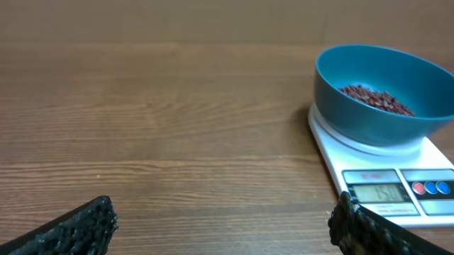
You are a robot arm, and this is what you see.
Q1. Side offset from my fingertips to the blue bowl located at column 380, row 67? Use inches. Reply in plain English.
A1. The side-to-side move that centers the gripper on the blue bowl located at column 380, row 67 is 9.1 in to the right.

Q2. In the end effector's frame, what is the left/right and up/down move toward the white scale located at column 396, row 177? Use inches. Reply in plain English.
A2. The sideways and vertical offset from the gripper's axis to the white scale located at column 396, row 177 is 7.8 in to the right and 3.9 in down.

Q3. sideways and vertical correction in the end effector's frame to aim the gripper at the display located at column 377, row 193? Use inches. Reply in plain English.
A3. The sideways and vertical offset from the gripper's axis to the display located at column 377, row 193 is 6.7 in to the right and 4.2 in down.

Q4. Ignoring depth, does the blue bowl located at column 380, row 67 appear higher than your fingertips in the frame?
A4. Yes.

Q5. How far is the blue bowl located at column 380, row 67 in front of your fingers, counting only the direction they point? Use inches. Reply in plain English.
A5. The fingertips would draw level with the blue bowl located at column 380, row 67 after a forward move of 11.1 in.

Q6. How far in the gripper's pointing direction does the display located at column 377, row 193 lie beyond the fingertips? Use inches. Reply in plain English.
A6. The approach depth from the fingertips to the display located at column 377, row 193 is about 5.1 in.

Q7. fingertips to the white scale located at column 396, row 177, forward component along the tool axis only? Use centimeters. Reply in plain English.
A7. The approach-axis offset between the TCP and the white scale located at column 396, row 177 is 14.7 cm.

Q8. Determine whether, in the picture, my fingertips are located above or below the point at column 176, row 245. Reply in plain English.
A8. The fingertips appear above the point at column 176, row 245 in the picture.

